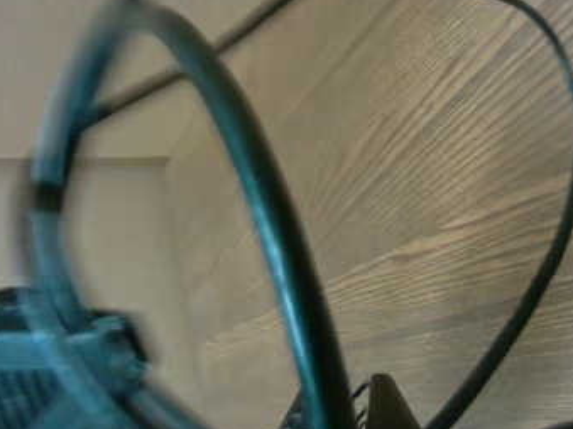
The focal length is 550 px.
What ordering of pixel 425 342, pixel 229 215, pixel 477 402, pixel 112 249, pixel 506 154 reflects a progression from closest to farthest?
pixel 506 154
pixel 477 402
pixel 425 342
pixel 229 215
pixel 112 249

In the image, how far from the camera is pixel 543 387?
377 millimetres

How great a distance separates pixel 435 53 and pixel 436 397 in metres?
0.302

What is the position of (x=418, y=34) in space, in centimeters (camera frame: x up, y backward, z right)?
(15.6, -46.0, 11.4)

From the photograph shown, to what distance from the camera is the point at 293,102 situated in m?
0.668

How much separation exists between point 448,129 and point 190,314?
0.795 metres

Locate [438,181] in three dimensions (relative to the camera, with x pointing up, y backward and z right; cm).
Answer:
(2.8, -45.5, 13.0)

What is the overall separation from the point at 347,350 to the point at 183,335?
0.595 metres

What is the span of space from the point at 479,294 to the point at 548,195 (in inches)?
4.19

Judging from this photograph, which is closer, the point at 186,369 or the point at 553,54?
the point at 553,54

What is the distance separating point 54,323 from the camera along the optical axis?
6.02 inches

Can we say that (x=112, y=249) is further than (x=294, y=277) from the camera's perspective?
Yes

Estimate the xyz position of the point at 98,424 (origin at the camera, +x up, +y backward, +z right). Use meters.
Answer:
(-0.056, -0.154, -0.049)

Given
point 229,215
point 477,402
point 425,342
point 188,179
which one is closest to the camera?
point 477,402

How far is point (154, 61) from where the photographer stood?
830 mm

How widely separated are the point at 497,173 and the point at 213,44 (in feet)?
1.748

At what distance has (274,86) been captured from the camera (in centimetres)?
71.0

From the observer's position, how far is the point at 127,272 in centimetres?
113.5

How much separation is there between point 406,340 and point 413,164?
0.167 m

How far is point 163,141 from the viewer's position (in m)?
1.086

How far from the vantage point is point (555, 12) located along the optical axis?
1.112 ft

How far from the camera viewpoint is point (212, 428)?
105.7 cm

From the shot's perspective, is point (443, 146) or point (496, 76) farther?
point (443, 146)
